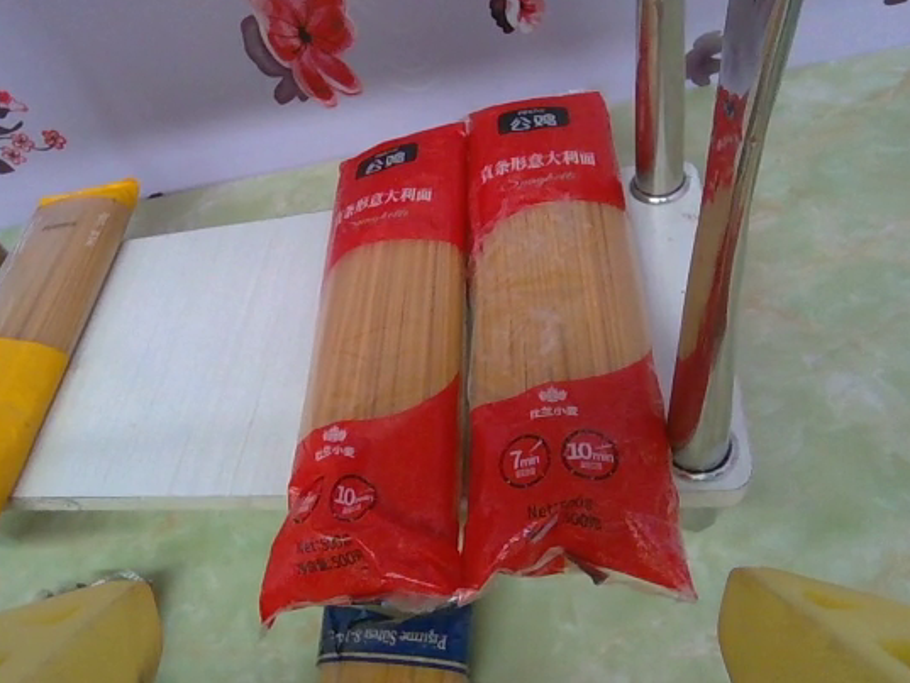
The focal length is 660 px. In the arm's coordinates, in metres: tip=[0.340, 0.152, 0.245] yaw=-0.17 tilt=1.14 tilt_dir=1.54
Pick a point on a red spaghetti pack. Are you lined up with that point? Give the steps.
Red spaghetti pack: pixel (371, 526)
Where the gripper would land if it went straight down: below the picture
Gap right in the picture ≈ -0.063 m
Gap up in the picture ≈ 0.075 m
Picture right, in the arm's axes = (cos(yaw), sin(yaw)) = (cos(-0.17), sin(-0.17)) = (0.986, -0.169)
Picture up, in the arm's axes = (-sin(yaw), cos(yaw)) = (0.169, 0.986)
Move = gap right × picture right + gap up × picture up = -0.063 × (0.986, -0.169) + 0.075 × (0.169, 0.986) = (-0.049, 0.085) m
Goal = tip + move = (0.340, 0.152) + (-0.049, 0.085) = (0.291, 0.237) m
Distance to move = √((-0.049)² + 0.085²) = 0.098 m
Lined up (within 0.02 m)? 0.098 ≥ 0.02, so no
